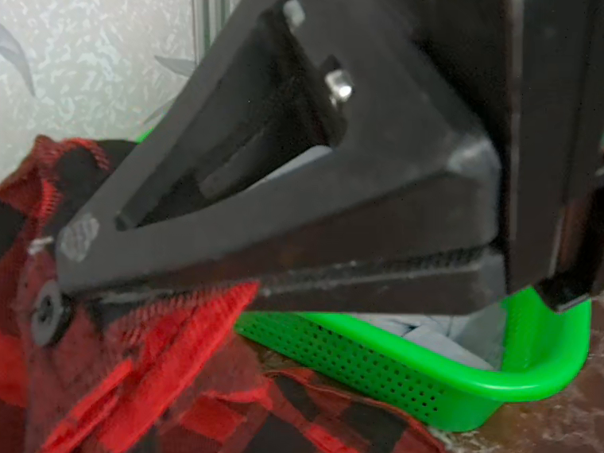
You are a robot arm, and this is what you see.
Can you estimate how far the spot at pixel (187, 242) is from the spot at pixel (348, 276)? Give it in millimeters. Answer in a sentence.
The estimated distance from the spot at pixel (187, 242) to the spot at pixel (348, 276) is 28 millimeters.

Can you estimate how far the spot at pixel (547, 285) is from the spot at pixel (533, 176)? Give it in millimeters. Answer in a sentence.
The estimated distance from the spot at pixel (547, 285) to the spot at pixel (533, 176) is 58 millimeters.

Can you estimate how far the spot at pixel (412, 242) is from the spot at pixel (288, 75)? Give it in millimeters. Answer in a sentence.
The estimated distance from the spot at pixel (412, 242) to the spot at pixel (288, 75) is 48 millimeters.

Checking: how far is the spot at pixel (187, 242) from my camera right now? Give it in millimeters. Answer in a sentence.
In camera coordinates, the spot at pixel (187, 242) has a depth of 90 millimeters.

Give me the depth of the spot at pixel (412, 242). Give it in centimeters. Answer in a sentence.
Along the camera's viewing axis, the spot at pixel (412, 242) is 8.1 centimeters out.

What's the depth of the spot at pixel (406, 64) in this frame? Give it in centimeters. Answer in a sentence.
Measured from the camera, the spot at pixel (406, 64) is 7.8 centimeters away.

